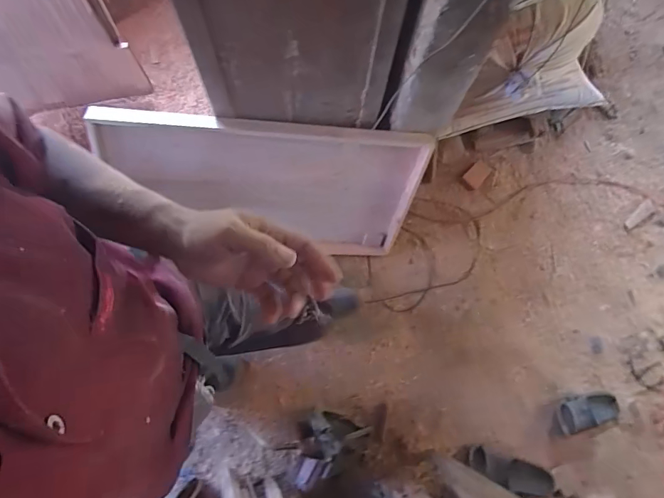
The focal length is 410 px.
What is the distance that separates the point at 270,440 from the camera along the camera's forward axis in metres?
1.338

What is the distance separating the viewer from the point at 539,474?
4.488ft

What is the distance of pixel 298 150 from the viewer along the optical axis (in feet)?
3.824

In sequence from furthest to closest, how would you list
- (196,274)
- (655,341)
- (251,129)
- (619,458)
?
1. (655,341)
2. (619,458)
3. (251,129)
4. (196,274)

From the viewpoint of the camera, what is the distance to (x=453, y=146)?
68.20 inches

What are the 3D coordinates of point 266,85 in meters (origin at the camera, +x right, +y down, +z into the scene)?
(-0.169, -0.421, 1.015)

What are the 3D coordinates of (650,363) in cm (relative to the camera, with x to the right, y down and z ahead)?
(121.7, 43.6, 164.5)

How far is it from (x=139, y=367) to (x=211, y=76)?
0.884 m

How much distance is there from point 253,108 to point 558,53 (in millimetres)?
874

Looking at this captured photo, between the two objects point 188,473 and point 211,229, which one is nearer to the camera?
point 211,229

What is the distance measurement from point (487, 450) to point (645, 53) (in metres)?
1.997

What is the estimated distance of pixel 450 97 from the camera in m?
1.049

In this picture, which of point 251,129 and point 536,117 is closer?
point 251,129

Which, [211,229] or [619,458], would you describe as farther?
[619,458]

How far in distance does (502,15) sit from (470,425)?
1256mm

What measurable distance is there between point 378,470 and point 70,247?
4.367 feet

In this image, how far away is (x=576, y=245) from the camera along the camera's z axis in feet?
5.818

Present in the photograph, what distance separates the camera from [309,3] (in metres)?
0.792

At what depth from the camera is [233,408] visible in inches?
52.75

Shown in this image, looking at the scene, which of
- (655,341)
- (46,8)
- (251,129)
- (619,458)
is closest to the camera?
(251,129)

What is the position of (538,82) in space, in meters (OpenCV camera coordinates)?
(0.574, -0.466, 1.142)

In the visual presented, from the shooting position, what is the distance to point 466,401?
148.1 centimetres

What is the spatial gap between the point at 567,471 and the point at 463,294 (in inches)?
25.60
